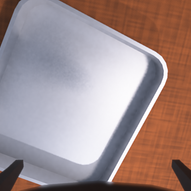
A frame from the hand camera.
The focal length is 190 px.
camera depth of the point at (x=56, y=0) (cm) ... 13.7
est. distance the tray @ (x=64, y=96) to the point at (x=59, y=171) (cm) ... 7.7
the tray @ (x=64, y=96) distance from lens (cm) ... 17.1
